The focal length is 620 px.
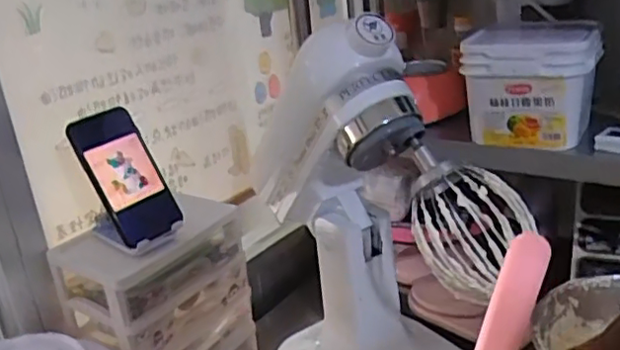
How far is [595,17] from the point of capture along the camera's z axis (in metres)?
0.814

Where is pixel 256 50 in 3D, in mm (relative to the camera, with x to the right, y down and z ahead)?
(-91, -210, 1051)

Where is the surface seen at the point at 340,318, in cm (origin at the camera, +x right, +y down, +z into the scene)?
(4.0, 19.1, 82.7)

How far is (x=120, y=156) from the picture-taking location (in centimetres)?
71.4

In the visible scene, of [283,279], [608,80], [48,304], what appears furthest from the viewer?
[283,279]

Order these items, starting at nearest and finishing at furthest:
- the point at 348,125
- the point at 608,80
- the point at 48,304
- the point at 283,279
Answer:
1. the point at 348,125
2. the point at 48,304
3. the point at 608,80
4. the point at 283,279

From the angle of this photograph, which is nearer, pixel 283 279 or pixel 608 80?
pixel 608 80

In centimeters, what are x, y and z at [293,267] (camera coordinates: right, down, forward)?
(-2.9, 16.6, 111.5)

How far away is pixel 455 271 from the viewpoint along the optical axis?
2.098 ft

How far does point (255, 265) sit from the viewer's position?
112.2cm

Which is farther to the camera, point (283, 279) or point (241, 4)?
point (283, 279)

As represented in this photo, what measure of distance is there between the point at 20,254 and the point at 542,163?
2.212 ft

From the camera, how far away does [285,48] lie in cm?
107.6

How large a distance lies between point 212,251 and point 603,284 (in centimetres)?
46.0

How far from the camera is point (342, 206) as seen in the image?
0.801 metres

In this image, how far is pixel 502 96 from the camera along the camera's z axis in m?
0.816

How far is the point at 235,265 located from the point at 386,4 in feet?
1.735

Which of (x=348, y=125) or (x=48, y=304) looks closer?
(x=348, y=125)

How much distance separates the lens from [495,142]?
0.864 m

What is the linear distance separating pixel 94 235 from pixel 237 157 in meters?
0.310

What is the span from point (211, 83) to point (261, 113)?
3.76 inches

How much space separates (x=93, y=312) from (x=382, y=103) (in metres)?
0.410

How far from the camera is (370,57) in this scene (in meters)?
0.680
